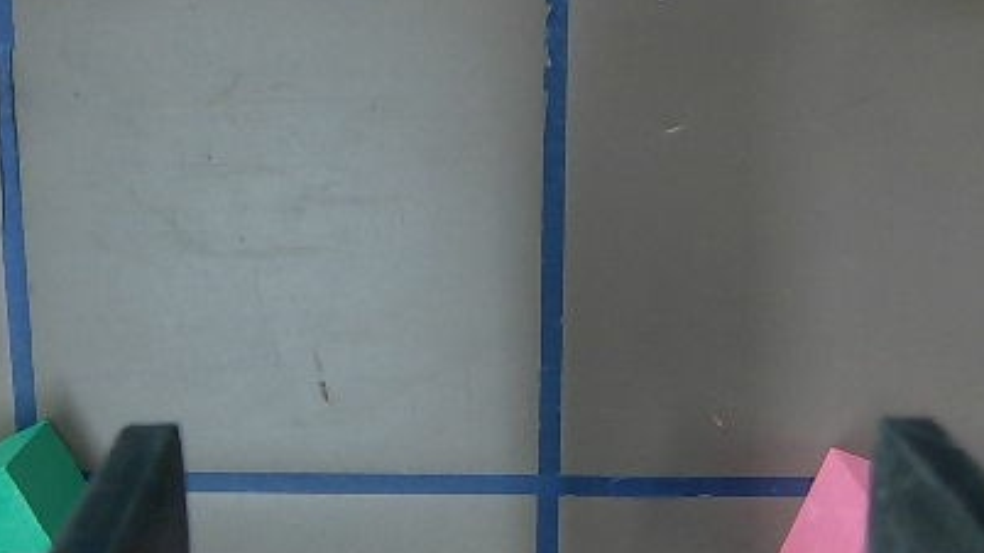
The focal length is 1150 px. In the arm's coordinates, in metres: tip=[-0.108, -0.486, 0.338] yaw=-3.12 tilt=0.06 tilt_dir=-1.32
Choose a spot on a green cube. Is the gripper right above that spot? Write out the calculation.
Green cube: at (1, 507)
Spot straight below the gripper: (498, 138)
Gap right in the image: about -0.209 m
Gap up in the image: about -0.149 m
Image right, in the arm's axes = (cos(yaw), sin(yaw)) = (cos(-3.12), sin(-3.12)) = (-1.000, -0.022)
Image up, in the arm's axes = (-sin(yaw), cos(yaw)) = (0.022, -1.000)
Move = gap right * image right + gap up * image up = -0.209 * (-1.000, -0.022) + (-0.149) * (0.022, -1.000) = (0.206, 0.154) m
Target = tip + move = (-0.108, -0.486) + (0.206, 0.154) = (0.098, -0.332) m
Distance to move = sqrt(0.206^2 + 0.154^2) = 0.257 m
Lined up (within 0.02 m)? 0.257 >= 0.02, so no
